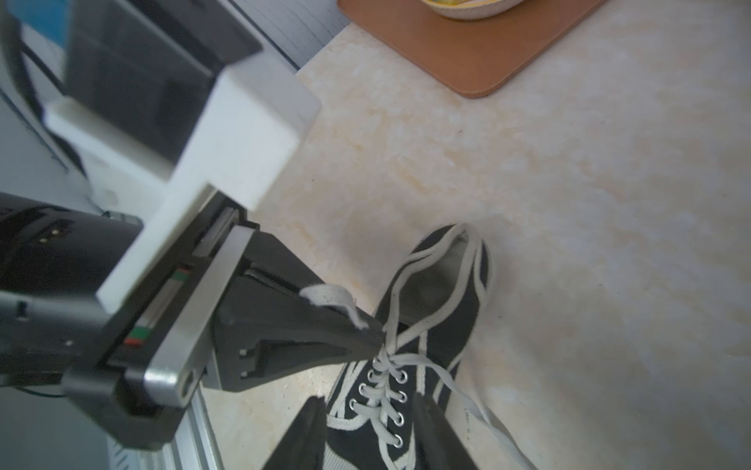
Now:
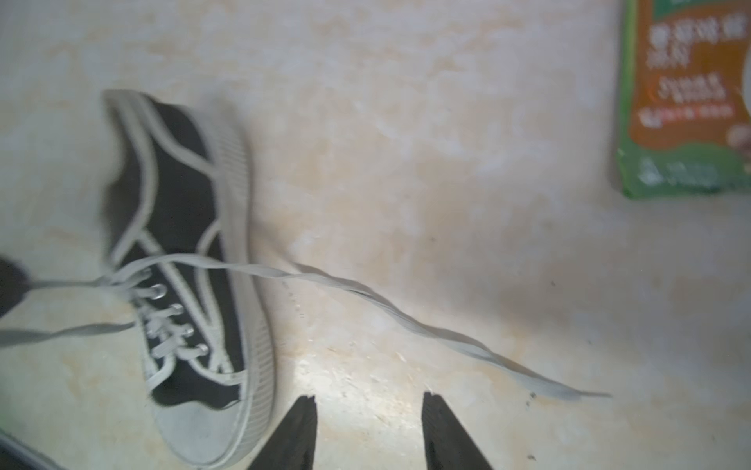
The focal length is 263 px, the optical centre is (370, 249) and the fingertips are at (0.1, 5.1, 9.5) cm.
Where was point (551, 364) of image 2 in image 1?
out of view
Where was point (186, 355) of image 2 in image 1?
[381, 433]
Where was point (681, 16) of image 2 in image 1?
out of view
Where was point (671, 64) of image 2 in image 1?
out of view
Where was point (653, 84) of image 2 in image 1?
out of view
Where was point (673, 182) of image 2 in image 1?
out of view
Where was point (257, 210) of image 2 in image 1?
[474, 333]
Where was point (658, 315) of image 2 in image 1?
out of view
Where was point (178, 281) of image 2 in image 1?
[422, 382]
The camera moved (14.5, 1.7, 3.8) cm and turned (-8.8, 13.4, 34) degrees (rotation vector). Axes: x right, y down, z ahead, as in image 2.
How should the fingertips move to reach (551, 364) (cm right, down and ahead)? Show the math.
Match in image 1: out of view, so can't triangulate
Depth by eye ≈ 16.9 cm
Right of the camera ≈ 11.7 cm
Down from the camera ≈ 6.9 cm
Offset = (right, down, depth) − fingertips = (11.7, 6.9, 16.9) − (0.1, 5.1, 9.5) = (11.6, 1.8, 7.4) cm
Is that point where the fingertips would close? no
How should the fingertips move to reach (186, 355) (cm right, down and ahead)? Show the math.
Match in image 1: (381, 433)
Lens distortion: small
With the camera's turn undone = (381, 433) rotated by (8.8, -13.4, -34) degrees = (404, 360)
Shift in x = 404 − 186 = 218 px
Pixels from centre = 404 − 370 = 34 px
Depth = (focal length × move right − pixels from centre × move ahead) / shift = (263 × 14.5 − 34 × 3.8) / 218 = (3813.5 − 129.2) / 218 = 3684.3 / 218 = 16.9 cm
Right of the camera ≈ -11.8 cm
Down from the camera ≈ 6.3 cm
Offset = (right, down, depth) − fingertips = (-11.8, 6.3, 16.9) − (0.1, 5.1, 9.5) = (-11.9, 1.2, 7.4) cm
Is that point where the fingertips would close? no
